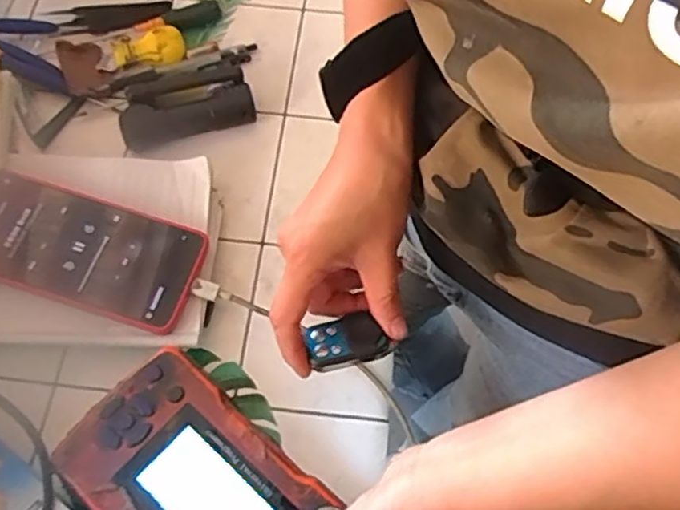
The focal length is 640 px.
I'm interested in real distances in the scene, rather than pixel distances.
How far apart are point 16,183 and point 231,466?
0.249 m

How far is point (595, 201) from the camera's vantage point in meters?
0.298

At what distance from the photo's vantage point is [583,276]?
29.9 centimetres

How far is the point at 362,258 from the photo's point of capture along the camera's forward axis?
0.346 metres

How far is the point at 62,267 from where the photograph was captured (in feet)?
1.378

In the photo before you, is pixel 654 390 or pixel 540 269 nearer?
pixel 654 390

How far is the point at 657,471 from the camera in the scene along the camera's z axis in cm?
23.6

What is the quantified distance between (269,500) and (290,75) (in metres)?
0.341

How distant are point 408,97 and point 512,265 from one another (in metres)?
0.102

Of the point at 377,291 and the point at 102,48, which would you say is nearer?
the point at 377,291

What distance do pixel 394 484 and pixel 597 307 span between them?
0.411ft

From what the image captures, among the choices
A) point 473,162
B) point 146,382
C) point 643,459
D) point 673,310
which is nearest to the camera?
point 643,459

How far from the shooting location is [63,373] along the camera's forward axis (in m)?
0.422

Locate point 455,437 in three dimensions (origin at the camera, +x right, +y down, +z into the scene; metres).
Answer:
(0.054, 0.085, 0.299)

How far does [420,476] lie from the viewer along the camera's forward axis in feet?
0.950

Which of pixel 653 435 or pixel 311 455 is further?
pixel 311 455

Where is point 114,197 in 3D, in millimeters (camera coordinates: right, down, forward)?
(-162, -41, 457)

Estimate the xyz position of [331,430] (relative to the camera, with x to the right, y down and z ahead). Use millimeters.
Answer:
(-6, 114, 417)

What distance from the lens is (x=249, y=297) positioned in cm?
45.2

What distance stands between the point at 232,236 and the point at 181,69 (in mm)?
159

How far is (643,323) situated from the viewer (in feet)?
0.951

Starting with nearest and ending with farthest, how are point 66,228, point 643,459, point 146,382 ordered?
point 643,459
point 146,382
point 66,228

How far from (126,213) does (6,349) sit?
117mm
